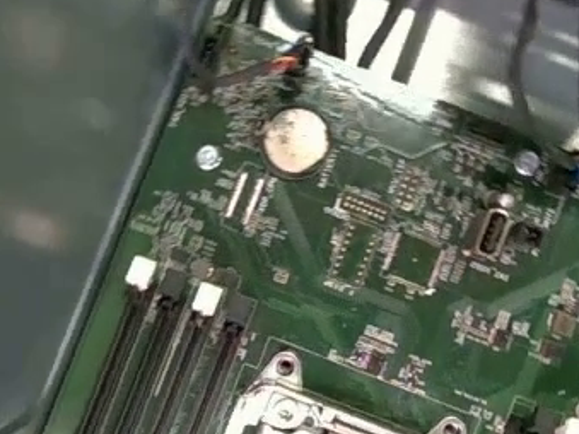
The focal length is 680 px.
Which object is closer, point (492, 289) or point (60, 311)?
point (60, 311)

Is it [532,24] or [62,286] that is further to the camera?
[532,24]

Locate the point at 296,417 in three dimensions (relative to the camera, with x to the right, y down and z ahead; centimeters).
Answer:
(0.2, 6.1, 20.5)

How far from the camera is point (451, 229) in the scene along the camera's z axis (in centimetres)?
21.6

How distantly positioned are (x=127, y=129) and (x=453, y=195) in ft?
0.337

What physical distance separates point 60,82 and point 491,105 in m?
0.151

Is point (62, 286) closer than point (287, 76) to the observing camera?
Yes

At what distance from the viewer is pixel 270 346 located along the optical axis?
0.697 feet

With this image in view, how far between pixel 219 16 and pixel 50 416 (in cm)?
13.7

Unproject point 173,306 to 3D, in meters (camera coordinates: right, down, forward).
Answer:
(-0.034, 0.027, 0.200)

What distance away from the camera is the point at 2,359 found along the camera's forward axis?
0.158 metres

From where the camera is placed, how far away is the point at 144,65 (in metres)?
0.182

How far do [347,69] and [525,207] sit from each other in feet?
0.237

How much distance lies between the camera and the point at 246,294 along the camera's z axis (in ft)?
0.699

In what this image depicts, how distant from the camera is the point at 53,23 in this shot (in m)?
0.123

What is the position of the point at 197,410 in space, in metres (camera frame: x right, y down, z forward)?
(-0.029, 0.060, 0.207)

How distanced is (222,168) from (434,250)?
0.072 metres

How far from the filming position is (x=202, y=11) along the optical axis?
0.213 meters

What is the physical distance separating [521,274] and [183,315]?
0.108 meters

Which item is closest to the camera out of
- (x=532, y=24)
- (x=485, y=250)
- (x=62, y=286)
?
(x=62, y=286)

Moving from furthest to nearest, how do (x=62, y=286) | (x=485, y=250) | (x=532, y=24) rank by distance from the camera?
(x=532, y=24) → (x=485, y=250) → (x=62, y=286)

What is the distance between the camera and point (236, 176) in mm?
215

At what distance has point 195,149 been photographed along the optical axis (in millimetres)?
216
